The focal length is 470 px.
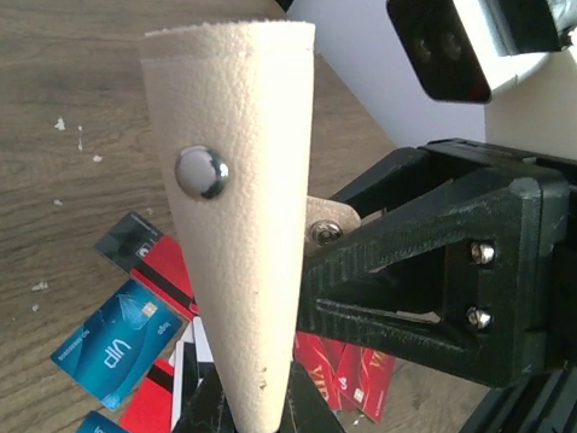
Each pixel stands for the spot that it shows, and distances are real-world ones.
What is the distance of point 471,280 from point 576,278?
0.027 metres

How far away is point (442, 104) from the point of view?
0.743m

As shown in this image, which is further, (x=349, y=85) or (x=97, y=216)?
(x=349, y=85)

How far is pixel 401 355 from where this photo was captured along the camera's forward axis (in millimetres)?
148

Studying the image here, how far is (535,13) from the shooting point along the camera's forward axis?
13.4 cm

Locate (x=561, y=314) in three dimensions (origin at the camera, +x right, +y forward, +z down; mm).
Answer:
(79, 141, 28)

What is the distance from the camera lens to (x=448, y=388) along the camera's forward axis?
48.1 centimetres

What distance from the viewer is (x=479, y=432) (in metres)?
0.469

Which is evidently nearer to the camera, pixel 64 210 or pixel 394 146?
pixel 64 210

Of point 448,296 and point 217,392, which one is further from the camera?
point 448,296

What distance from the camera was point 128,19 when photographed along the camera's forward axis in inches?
21.86

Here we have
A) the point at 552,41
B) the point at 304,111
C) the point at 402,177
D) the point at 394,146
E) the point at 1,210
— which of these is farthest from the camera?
the point at 394,146

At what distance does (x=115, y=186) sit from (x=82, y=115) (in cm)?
8.3

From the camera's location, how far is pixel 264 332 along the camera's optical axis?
67 millimetres

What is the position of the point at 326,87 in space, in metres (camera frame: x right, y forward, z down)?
(0.058, 0.736, -0.199)

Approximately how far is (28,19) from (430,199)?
0.482 m

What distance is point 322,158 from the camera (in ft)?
1.993

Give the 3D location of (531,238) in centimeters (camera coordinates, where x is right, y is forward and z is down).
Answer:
(6.7, 13.4, 0.6)

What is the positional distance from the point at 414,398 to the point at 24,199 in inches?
14.92

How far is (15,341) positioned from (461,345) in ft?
0.864

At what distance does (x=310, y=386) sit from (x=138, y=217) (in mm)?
339

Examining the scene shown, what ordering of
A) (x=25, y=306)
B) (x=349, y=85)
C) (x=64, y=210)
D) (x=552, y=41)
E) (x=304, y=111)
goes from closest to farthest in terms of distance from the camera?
(x=304, y=111), (x=552, y=41), (x=25, y=306), (x=64, y=210), (x=349, y=85)

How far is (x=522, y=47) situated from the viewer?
141mm
